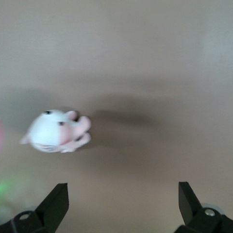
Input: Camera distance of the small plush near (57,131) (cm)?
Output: 47.6
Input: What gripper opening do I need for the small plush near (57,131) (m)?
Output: 0.113
